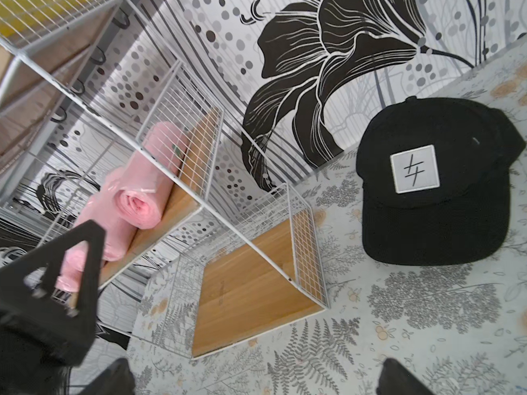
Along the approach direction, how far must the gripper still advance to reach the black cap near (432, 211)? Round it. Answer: In the gripper's forward direction, the gap from the tips to the black cap near (432, 211) measures 0.25 m.
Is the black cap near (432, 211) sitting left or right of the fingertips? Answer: With the gripper as reference, the black cap near (432, 211) sits to the right.
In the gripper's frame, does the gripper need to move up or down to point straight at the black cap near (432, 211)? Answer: In the gripper's own frame, pointing straight at the black cap near (432, 211) requires the gripper to move down.
